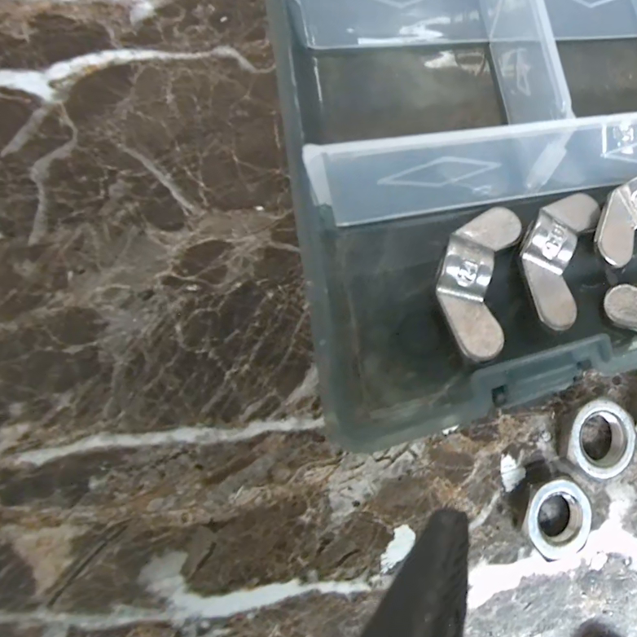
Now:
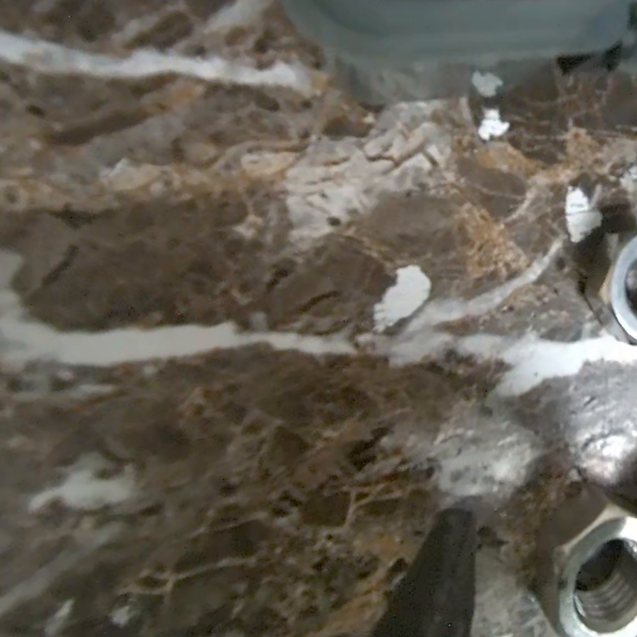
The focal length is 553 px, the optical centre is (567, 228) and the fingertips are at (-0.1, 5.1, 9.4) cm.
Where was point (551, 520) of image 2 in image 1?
out of view
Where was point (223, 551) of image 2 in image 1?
out of view
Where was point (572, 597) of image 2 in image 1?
out of view
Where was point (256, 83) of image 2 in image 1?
[313, 427]
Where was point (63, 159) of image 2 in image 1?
[211, 492]
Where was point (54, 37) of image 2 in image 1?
[210, 424]
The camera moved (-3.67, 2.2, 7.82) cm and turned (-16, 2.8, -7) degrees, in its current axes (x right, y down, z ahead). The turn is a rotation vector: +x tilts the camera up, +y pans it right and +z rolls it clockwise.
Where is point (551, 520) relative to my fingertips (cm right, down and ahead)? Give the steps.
Match in image 1: out of view, so can't triangulate
Estimated depth ≈ 11.2 cm
Right of the camera ≈ -0.3 cm
Down from the camera ≈ 5.5 cm
From the fingertips = (right, down, depth) − fingertips = (-0.3, 5.5, 11.2) − (-0.1, 5.1, 9.4) = (-0.2, 0.4, 1.8) cm
Between the fingers? maybe
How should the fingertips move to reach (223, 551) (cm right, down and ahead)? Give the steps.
Match in image 1: out of view, so can't triangulate
Estimated depth ≈ 9.2 cm
Right of the camera ≈ -5.8 cm
Down from the camera ≈ 5.1 cm
From the fingertips = (right, down, depth) − fingertips = (-5.8, 5.1, 9.2) − (-0.1, 5.1, 9.4) = (-5.7, 0.0, -0.2) cm
Between the fingers? no
